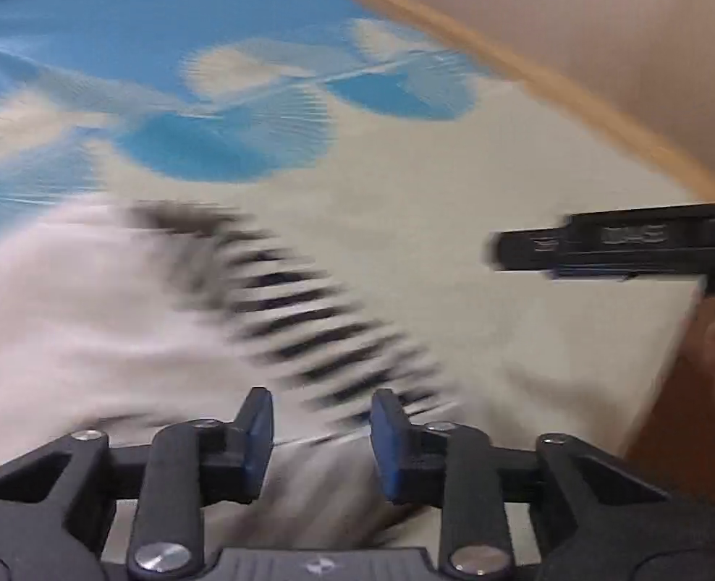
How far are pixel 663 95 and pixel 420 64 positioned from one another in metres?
0.543

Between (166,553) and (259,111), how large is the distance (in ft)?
2.268

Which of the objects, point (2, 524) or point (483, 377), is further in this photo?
point (483, 377)

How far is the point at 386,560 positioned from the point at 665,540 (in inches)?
1.56

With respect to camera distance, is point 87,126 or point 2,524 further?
point 87,126

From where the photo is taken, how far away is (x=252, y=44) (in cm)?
86.6

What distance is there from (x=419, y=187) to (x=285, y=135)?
0.578ft

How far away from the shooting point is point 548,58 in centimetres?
117.7

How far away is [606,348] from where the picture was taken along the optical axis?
50.8 cm

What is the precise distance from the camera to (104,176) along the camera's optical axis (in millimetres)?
517

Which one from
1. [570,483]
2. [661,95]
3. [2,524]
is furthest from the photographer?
[661,95]

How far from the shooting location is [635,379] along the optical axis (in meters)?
0.485

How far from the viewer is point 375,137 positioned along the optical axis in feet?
2.308

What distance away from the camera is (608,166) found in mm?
820

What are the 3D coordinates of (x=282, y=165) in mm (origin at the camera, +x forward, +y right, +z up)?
(601, -83, 141)

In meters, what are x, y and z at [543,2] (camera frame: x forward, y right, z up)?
(1.121, 0.451, 0.679)

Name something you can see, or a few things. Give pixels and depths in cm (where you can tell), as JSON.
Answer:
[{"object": "bedsheet", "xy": [483, 223]}, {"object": "blurred striped garment", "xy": [166, 317]}, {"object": "bed", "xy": [520, 192], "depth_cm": 69.5}]

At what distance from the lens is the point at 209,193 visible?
21.00 inches
